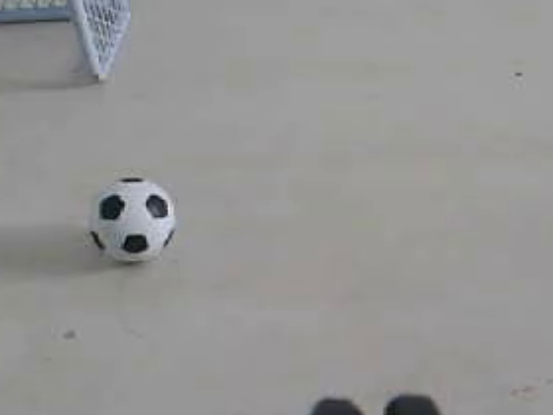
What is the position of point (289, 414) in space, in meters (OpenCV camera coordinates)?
(0.005, 0.074, 0.350)

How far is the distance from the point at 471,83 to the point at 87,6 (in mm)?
216

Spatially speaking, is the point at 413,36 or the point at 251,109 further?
the point at 413,36

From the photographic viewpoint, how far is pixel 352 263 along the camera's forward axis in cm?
41.0

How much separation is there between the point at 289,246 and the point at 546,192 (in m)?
0.118

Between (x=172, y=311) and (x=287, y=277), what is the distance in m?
0.048

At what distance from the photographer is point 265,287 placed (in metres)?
0.407

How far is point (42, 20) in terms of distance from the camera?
64.6 centimetres

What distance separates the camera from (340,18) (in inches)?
23.59

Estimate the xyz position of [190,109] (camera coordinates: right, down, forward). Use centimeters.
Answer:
(-4.6, -5.3, 53.1)

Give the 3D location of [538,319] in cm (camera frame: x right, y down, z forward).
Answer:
(10.1, 4.3, 36.9)

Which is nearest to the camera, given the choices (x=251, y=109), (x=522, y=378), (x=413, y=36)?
(x=522, y=378)

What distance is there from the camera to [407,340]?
0.370 m

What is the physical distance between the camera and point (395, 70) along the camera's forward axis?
1.767 feet

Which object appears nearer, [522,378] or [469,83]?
[522,378]

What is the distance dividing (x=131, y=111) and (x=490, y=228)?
0.716ft

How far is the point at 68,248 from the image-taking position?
0.447 metres

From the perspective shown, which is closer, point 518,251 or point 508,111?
point 518,251

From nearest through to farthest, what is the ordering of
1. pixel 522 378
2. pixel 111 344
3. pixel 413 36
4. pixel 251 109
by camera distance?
1. pixel 522 378
2. pixel 111 344
3. pixel 251 109
4. pixel 413 36

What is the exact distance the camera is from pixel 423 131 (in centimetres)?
48.4

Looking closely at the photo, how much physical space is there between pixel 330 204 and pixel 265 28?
0.623ft

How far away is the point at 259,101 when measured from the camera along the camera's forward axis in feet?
1.738

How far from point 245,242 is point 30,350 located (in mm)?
99
